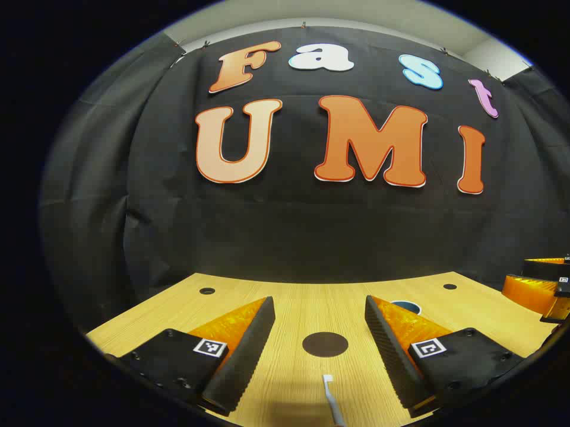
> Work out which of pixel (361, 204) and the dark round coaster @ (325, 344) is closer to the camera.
dark round coaster @ (325, 344)
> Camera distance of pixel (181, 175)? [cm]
64.3
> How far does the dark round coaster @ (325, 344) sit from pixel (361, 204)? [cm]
45.2
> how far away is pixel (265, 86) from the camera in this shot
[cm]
54.2
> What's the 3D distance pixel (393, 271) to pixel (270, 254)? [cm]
43.0
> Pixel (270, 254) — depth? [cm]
60.9
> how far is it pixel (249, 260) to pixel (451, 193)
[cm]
77.3
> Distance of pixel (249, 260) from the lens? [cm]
62.2
